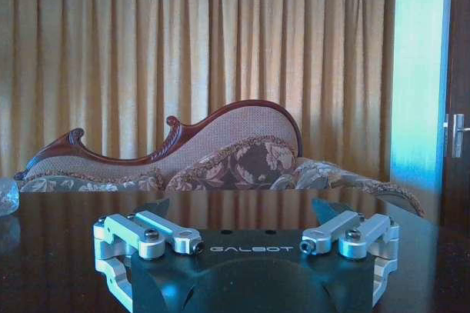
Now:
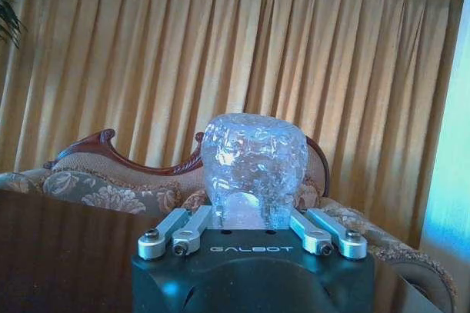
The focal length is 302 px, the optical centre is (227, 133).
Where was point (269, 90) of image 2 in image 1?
[230, 65]
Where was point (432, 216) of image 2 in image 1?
[397, 159]
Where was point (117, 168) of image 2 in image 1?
[93, 166]
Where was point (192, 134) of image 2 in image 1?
[162, 121]
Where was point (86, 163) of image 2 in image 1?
[59, 166]
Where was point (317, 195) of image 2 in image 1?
[292, 155]
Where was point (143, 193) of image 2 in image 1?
[125, 184]
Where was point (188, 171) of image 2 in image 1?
[165, 156]
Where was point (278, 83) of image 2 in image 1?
[237, 57]
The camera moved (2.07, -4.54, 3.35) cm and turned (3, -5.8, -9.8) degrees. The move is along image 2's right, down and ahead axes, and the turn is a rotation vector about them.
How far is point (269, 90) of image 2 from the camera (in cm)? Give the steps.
Match in image 1: (230, 65)
Lens distortion: small
Corrected for the turn = (230, 65) rotated by (-3, 5.8, 9.8) degrees = (271, 85)
Disparity in y = 85 − 90 = -5 px, too small to triangulate
Estimated depth ≈ 237.2 cm
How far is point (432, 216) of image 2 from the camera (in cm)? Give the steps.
Match in image 1: (397, 159)
Lens distortion: small
Corrected for the turn = (397, 159) rotated by (-3, 5.8, 9.8) degrees = (432, 211)
Disparity in y = 211 − 216 = -5 px, too small to triangulate
Estimated depth ≈ 189.4 cm
